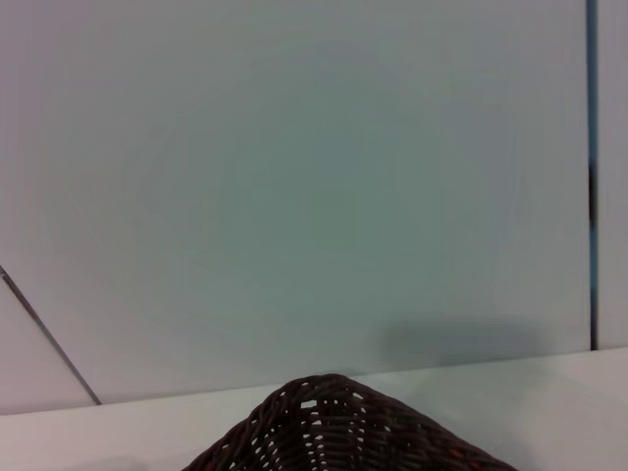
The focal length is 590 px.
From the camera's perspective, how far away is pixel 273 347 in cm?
57.3

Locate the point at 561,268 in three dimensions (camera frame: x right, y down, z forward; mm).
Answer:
(196, 26, 486)

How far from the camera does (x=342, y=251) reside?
487mm

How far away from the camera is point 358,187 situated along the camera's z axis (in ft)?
1.458

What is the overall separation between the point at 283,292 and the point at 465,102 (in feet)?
0.750

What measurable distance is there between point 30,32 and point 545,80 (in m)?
0.332

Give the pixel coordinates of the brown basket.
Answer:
[339,432]

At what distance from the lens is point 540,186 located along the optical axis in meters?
0.436

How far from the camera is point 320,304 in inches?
20.86

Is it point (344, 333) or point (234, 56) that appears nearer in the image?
point (234, 56)

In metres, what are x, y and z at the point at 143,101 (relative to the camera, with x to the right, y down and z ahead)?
(-0.121, -0.093, 0.409)

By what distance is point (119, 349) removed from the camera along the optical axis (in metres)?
0.590

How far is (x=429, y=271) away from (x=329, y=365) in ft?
0.507

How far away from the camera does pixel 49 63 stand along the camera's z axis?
1.303 ft

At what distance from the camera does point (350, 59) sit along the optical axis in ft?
1.246

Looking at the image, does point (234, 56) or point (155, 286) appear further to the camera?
point (155, 286)

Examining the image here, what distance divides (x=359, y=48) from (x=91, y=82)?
0.594ft
